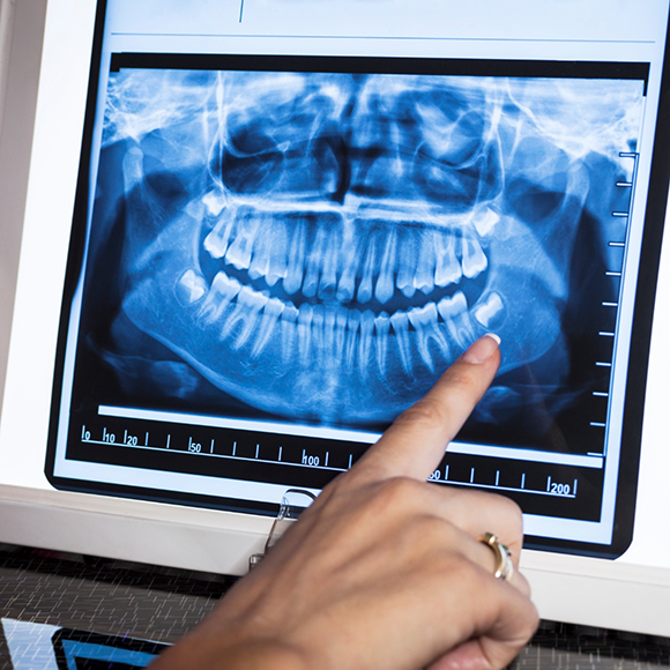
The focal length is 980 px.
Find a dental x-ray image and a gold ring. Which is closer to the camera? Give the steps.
Dental x-ray image: pixel (357, 244), depth ≈ 45.6 cm
Gold ring: pixel (499, 556), depth ≈ 31.5 cm
Compare the depths: 31.5 < 45.6
Closer: gold ring
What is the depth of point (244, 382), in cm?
46.1
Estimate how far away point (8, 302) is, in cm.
49.5
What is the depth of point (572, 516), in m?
0.43
